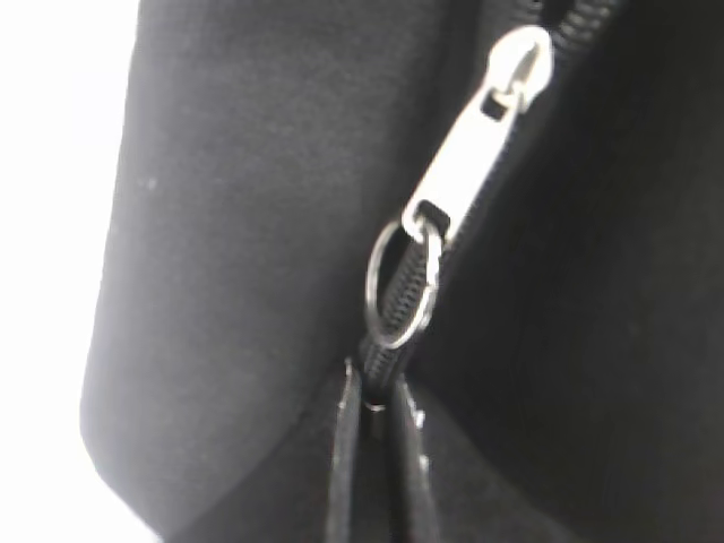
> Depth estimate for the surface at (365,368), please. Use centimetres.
10.9 cm
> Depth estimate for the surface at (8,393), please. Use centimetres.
15.6 cm
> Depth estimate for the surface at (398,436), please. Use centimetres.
9.0 cm
